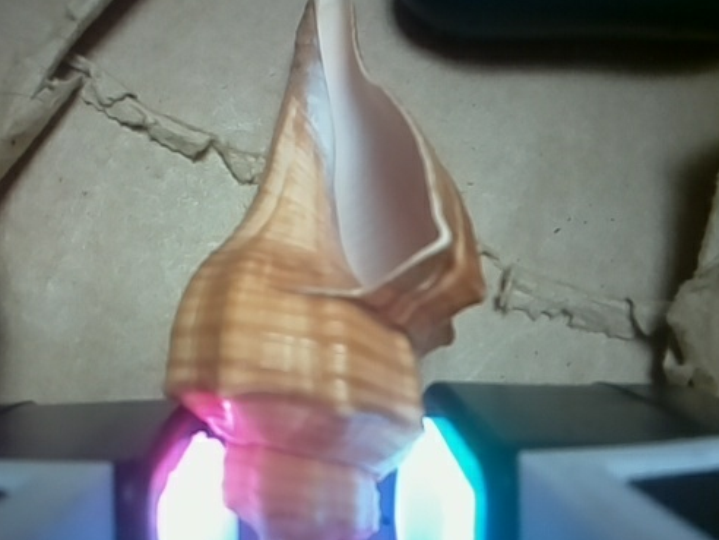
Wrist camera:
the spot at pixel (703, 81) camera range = 9.2 centimeters
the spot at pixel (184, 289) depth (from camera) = 6.3 centimeters
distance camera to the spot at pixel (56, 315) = 5.8 centimeters
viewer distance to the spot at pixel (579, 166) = 8.3 centimeters
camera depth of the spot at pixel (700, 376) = 7.3 centimeters
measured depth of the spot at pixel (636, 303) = 7.7 centimeters
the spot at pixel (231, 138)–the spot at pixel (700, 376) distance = 7.8 centimeters
